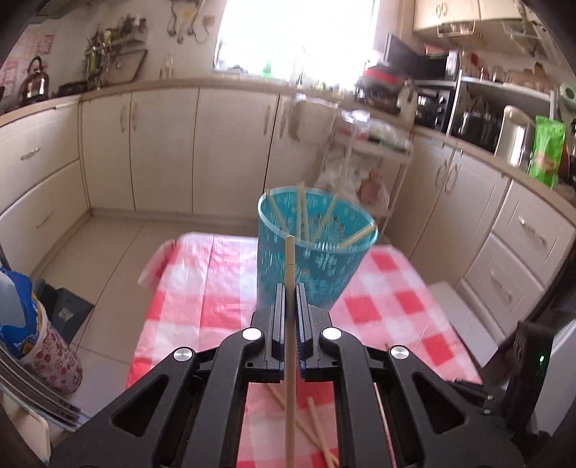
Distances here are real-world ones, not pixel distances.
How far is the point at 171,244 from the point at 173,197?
0.745m

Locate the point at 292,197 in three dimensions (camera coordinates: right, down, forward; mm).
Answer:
(8, -46, 281)

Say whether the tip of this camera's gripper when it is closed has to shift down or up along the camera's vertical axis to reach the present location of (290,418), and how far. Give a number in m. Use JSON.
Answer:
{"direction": "down", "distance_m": 0.073}

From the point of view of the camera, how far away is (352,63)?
48.32 inches

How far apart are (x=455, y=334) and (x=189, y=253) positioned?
20.38 inches

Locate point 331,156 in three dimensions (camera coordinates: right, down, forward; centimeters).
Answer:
(20.3, -34.4, 93.4)

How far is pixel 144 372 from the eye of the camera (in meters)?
0.176

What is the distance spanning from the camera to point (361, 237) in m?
0.241

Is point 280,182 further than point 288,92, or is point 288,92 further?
point 280,182

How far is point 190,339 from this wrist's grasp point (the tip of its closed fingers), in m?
0.187

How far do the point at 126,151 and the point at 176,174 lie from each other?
33.3cm

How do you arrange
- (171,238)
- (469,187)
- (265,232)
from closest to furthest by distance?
(265,232) → (469,187) → (171,238)

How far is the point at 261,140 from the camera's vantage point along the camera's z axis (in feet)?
3.231

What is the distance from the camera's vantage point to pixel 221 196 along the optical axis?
112.1 centimetres

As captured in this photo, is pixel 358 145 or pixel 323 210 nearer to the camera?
pixel 323 210

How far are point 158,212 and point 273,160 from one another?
0.712m

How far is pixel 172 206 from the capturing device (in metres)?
1.111

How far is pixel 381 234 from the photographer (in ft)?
3.644

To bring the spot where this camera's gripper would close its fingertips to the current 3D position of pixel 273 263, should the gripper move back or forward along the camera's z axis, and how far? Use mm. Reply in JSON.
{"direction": "forward", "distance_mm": 85}

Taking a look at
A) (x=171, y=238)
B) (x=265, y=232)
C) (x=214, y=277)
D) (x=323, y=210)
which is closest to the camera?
(x=265, y=232)

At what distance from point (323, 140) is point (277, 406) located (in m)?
0.935

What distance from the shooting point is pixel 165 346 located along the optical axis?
215mm

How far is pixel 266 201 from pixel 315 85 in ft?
3.551

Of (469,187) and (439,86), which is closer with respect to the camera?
(469,187)

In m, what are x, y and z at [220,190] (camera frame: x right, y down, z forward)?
(-0.340, -0.225, 1.104)

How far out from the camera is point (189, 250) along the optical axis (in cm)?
37.5

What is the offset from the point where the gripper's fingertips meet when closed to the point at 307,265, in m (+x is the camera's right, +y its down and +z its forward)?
(0.019, -0.006, 0.065)
